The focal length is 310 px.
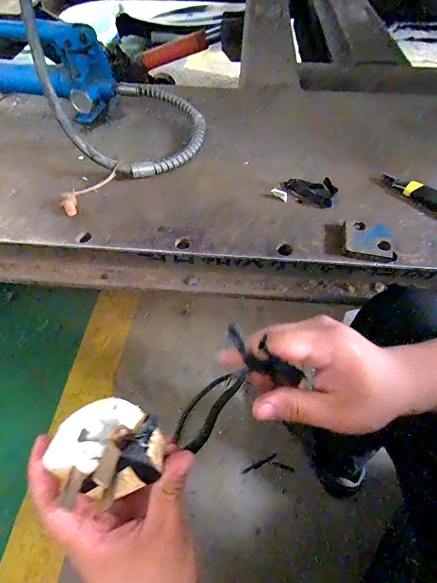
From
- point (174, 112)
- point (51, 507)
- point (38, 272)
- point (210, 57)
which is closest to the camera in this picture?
point (51, 507)

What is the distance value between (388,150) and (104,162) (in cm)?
44.7

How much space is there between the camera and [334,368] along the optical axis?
0.710ft

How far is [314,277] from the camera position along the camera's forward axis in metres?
0.53

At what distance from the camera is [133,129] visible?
2.014 feet

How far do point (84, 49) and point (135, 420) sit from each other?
2.229 ft

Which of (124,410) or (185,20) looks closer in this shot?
(124,410)

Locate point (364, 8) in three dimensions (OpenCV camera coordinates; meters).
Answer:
(0.112, -0.218, 0.238)

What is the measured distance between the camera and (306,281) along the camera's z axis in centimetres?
53.3

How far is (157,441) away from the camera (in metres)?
0.23

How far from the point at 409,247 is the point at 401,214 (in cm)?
6.0

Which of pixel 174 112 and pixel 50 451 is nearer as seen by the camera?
pixel 50 451

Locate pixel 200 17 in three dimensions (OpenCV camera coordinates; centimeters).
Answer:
(-10.5, -162.0, 182.5)

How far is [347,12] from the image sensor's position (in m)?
0.26

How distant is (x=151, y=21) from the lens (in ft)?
6.29

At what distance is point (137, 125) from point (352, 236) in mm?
470

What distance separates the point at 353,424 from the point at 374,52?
325 millimetres

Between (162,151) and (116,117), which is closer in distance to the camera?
(162,151)

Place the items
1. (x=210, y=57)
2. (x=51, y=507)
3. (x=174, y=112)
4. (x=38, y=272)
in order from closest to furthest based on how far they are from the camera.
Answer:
(x=51, y=507) < (x=38, y=272) < (x=174, y=112) < (x=210, y=57)

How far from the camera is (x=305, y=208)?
1.647 ft

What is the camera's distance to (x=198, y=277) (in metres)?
0.54

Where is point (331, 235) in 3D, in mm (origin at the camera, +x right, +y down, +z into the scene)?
(166, -82, 453)

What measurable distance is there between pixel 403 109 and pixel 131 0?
225.9cm
